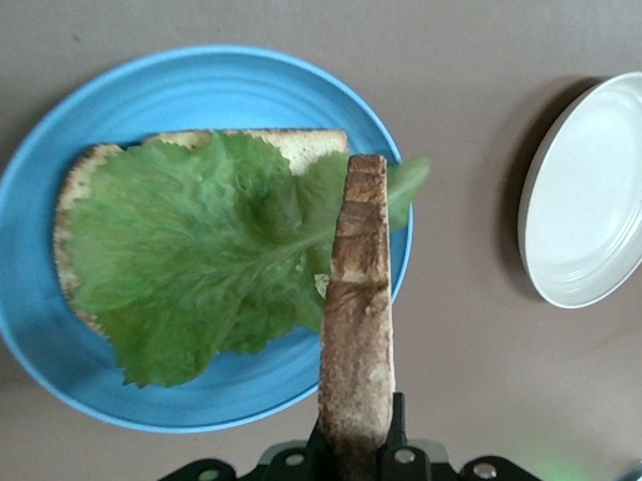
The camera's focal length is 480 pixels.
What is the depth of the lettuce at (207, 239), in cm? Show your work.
Real size ≈ 10.2 cm
Opposite edges: (207, 146), (207, 364)
Size in the image = 364 − 146 = 218 px
Depth = focal length × real size ÷ size in the image = 480 × 10.2 ÷ 218 = 22.5 cm
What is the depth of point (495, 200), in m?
0.362
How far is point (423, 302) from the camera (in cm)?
35.7
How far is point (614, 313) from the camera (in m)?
0.523
